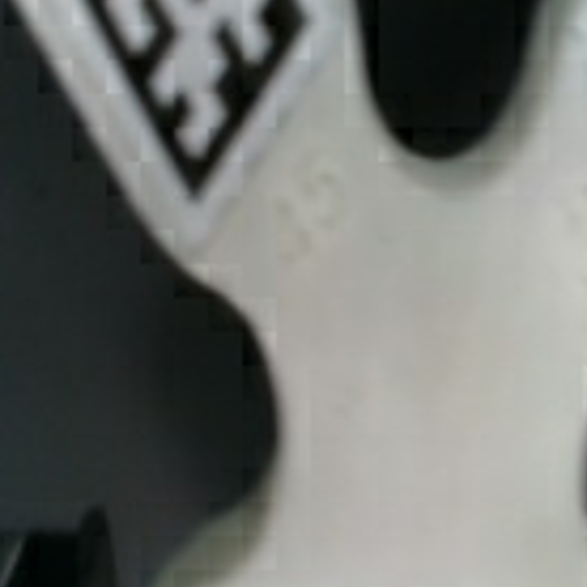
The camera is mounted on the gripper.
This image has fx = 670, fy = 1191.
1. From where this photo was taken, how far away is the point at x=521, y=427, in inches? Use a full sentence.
The point at x=521, y=427 has a depth from the camera of 3.5 inches.
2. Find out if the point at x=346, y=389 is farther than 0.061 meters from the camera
yes
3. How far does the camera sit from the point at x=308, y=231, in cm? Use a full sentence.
The z-distance from the camera to the point at x=308, y=231 is 8.6 centimeters.
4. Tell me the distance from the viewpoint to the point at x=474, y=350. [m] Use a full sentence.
The point at x=474, y=350 lies at roughly 0.087 meters from the camera.
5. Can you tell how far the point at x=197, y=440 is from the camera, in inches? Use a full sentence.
From where the picture was taken, the point at x=197, y=440 is about 5.2 inches away.
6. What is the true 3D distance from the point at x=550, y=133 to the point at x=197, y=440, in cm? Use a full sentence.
The distance separating the point at x=550, y=133 and the point at x=197, y=440 is roughly 7.7 centimeters.
